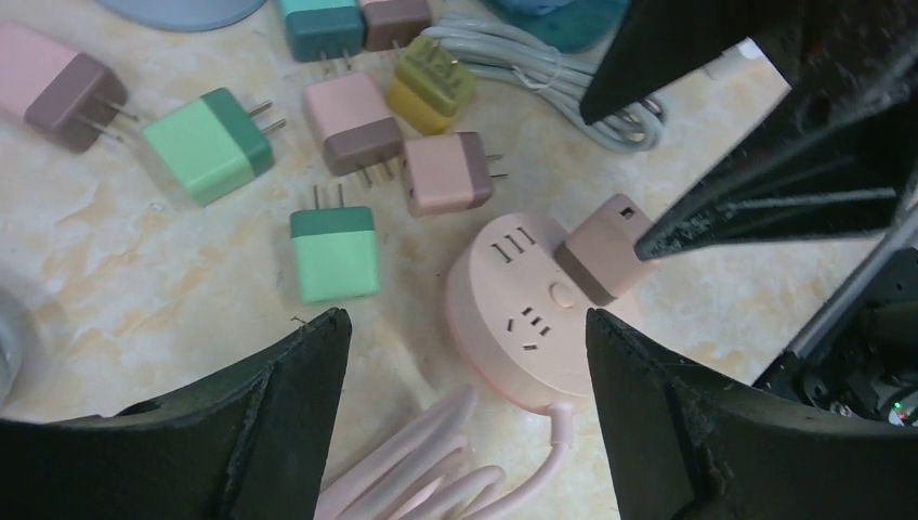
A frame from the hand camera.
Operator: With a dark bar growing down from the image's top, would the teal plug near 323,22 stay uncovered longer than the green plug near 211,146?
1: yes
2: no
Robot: 2
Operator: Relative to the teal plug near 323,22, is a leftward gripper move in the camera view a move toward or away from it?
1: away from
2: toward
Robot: 2
